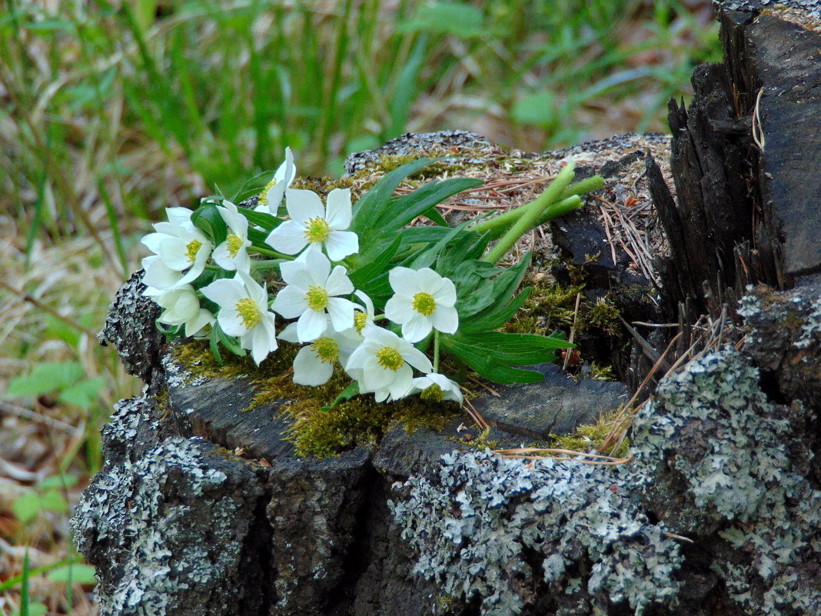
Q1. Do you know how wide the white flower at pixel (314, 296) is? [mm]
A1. I'd say 39 millimetres.

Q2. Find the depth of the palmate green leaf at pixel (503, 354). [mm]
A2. It's about 525 millimetres away.

